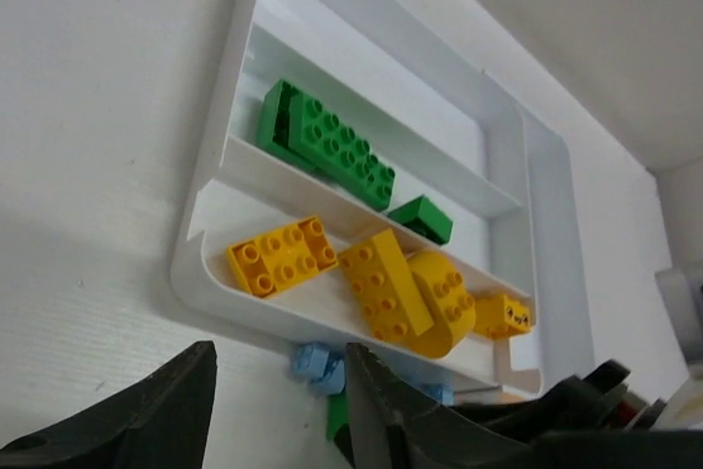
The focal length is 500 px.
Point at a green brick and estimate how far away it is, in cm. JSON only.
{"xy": [420, 215], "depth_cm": 31.4}
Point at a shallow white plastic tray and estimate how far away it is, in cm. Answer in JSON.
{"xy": [450, 133], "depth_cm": 42.1}
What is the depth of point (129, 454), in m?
0.07
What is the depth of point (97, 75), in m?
0.24
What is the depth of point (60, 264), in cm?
21.1
